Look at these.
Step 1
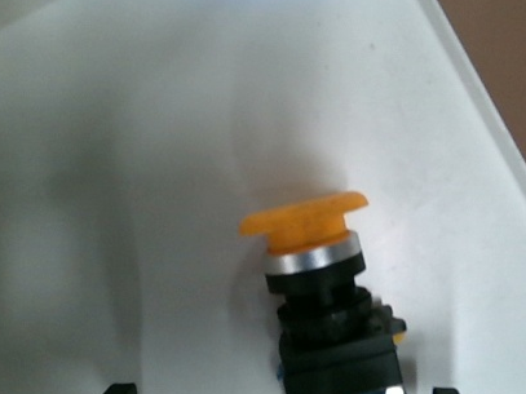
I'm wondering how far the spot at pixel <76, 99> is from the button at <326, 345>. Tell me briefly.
About 123 millimetres, straight-line.
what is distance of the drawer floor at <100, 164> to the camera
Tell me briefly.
Approximately 186 millimetres.
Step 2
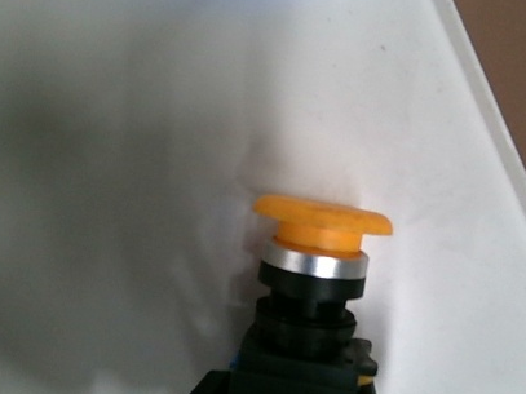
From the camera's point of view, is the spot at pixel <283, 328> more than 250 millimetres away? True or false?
false
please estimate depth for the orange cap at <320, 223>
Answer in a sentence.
It's 134 millimetres away.
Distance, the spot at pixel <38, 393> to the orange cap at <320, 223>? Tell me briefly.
115 millimetres or so.
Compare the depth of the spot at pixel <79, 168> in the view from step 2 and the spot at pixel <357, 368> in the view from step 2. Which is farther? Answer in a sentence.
The spot at pixel <79, 168> in the view from step 2 is further.
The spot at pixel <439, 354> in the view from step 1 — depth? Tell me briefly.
171 millimetres from the camera.
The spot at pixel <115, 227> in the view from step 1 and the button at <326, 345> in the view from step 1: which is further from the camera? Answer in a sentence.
The farther one is the spot at pixel <115, 227> in the view from step 1.
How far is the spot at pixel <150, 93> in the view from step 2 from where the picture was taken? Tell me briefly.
169 millimetres or so.
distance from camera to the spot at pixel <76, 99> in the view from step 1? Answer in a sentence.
It's roughly 187 millimetres from the lens.
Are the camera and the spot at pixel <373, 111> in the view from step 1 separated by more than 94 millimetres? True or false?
true
